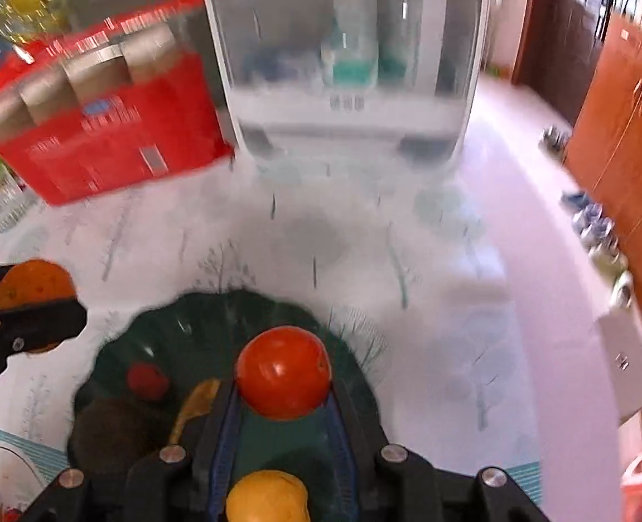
(1) am i right that the tomato at <283, 371> is further from camera than the surface at <342, 74>
Answer yes or no.
Solution: No
(2) What's the camera depth reading for the surface at <362, 77>, in cm? A rough figure will do.
Solution: 29
(3) Camera-to-small red fruit at <148, 379> range, in cm? A rough figure will do.
Solution: 22
(4) What's the distance to the surface at <402, 396> from the camera position, in cm? A rough figure will do.
Solution: 24
(5) From where this photo was taken, how far away is the dark brown fruit at <113, 430>, in cm? A rough figure will do.
Solution: 17
(6) Relative to the camera, is the surface at <117, 294> farther off than the surface at <532, 407>? Answer yes or no.
Solution: Yes
